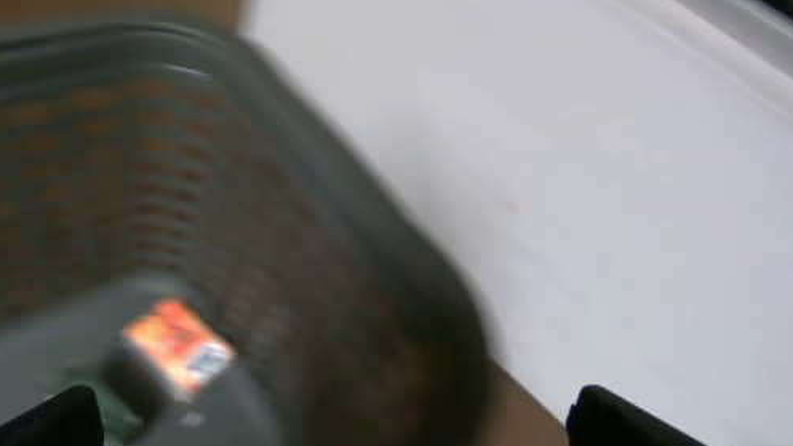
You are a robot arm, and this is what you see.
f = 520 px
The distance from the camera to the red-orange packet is 43 centimetres.
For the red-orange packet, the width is 5 centimetres.
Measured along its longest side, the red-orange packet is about 8 centimetres.
